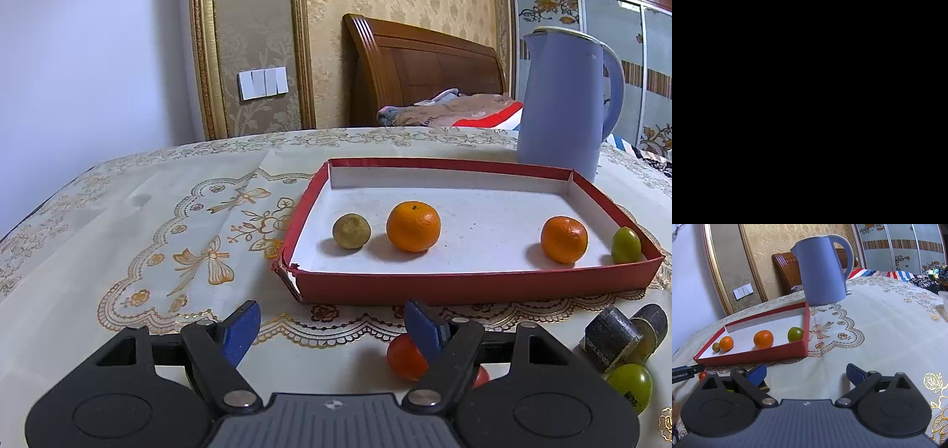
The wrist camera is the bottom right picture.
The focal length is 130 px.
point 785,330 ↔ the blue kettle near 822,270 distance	21.5 centimetres
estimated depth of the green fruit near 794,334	22.6 centimetres
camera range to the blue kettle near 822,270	36.0 centimetres
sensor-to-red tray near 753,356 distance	21.5 centimetres
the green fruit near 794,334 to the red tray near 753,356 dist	8.6 centimetres
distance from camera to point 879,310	28.0 centimetres
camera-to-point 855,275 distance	138.6 centimetres
